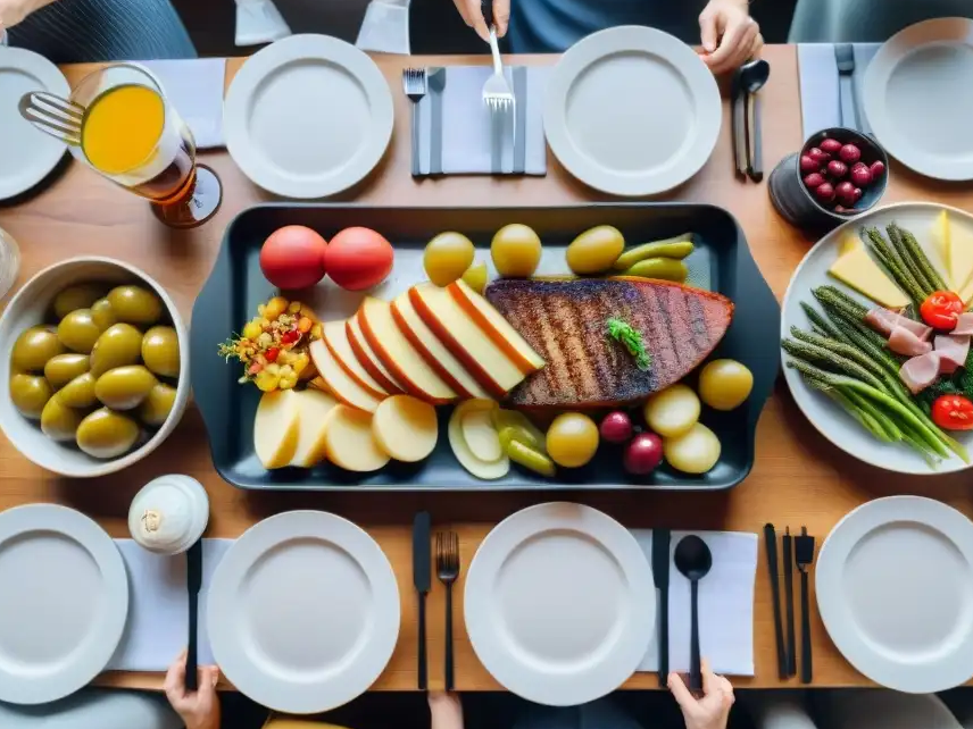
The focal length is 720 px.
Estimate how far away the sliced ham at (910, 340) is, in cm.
124.6
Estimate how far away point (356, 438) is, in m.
1.260
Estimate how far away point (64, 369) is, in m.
1.214
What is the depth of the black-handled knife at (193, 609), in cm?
128.6
